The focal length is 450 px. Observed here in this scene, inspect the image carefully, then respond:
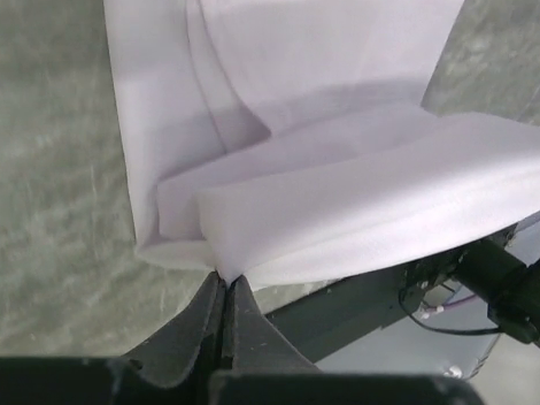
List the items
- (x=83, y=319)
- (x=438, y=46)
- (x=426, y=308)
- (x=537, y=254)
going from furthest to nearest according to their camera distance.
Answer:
(x=537, y=254) > (x=426, y=308) > (x=438, y=46) > (x=83, y=319)

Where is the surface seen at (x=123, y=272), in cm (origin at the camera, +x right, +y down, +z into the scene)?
(-9.4, 4.4, 28.1)

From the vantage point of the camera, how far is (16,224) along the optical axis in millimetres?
224

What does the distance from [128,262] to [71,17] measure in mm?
146

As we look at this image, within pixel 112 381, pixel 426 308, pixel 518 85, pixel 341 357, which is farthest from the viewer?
pixel 426 308

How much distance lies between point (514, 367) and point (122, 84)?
1093 millimetres

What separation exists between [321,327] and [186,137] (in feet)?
0.94

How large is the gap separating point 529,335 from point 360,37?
36.2cm

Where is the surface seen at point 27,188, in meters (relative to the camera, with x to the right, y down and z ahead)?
(-0.121, -0.007, 0.218)

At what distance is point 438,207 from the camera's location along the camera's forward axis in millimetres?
184

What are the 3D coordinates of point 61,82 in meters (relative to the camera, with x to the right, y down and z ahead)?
(-0.095, -0.055, 0.203)

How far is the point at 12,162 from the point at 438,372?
0.83 m

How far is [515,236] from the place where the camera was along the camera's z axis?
63.7 centimetres

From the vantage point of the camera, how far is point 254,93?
26.4 centimetres

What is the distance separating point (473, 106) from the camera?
0.41 m

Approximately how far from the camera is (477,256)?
20.81 inches

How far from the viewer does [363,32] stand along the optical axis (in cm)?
28.6

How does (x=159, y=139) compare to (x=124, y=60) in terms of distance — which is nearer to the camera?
(x=124, y=60)

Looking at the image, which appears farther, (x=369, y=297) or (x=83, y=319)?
(x=369, y=297)

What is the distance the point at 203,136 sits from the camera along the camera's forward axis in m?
0.26

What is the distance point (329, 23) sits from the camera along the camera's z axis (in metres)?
0.27

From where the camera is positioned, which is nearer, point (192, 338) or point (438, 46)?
point (192, 338)

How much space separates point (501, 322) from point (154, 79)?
17.60 inches
